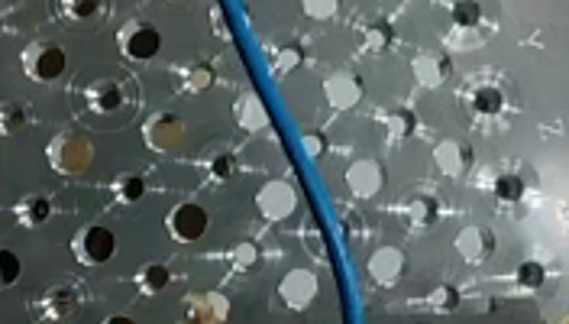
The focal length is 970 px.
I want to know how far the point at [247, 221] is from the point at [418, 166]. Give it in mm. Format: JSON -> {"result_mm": 39}
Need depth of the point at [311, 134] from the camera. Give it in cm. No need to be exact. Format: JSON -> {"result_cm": 21}
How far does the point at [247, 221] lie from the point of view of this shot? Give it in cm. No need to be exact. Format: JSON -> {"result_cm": 21}
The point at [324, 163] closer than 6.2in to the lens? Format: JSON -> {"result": false}
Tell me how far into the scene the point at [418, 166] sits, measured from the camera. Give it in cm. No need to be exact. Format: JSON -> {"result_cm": 21}
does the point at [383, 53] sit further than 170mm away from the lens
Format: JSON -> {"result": true}
